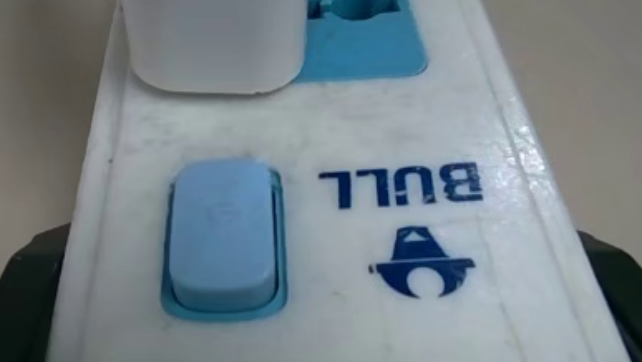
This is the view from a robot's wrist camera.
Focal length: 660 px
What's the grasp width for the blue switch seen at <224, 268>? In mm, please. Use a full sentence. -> The span of the blue switch seen at <224, 268> from edge to edge is 12 mm.
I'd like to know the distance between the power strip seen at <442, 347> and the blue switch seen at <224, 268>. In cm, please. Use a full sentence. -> The estimated distance from the blue switch seen at <224, 268> to the power strip seen at <442, 347> is 2.2 cm.
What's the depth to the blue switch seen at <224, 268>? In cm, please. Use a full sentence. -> In camera coordinates, the blue switch seen at <224, 268> has a depth of 6.6 cm.
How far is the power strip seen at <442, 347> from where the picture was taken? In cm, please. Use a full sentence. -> Looking through the camera, the power strip seen at <442, 347> is about 6.2 cm away.
